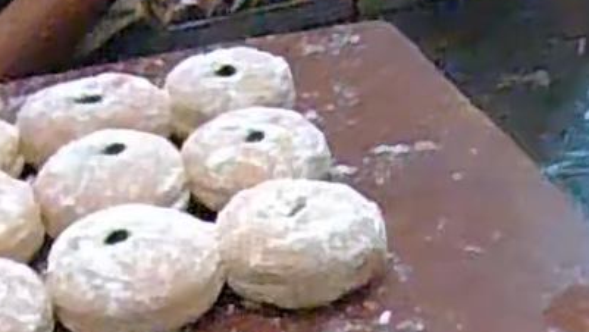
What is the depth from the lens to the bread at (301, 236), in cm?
52.9
